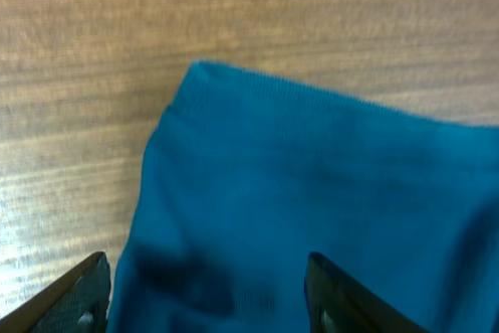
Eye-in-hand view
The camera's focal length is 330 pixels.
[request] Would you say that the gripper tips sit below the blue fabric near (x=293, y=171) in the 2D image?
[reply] Yes.
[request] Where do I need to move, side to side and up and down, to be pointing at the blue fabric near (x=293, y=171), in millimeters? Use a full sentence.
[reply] To point right at the blue fabric near (x=293, y=171), I need to shift 34 mm right and 8 mm up.
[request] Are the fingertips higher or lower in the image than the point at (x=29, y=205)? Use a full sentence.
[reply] The fingertips are lower in the image.
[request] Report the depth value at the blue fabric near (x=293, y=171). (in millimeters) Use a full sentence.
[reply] The camera is separated from the blue fabric near (x=293, y=171) by 130 mm.
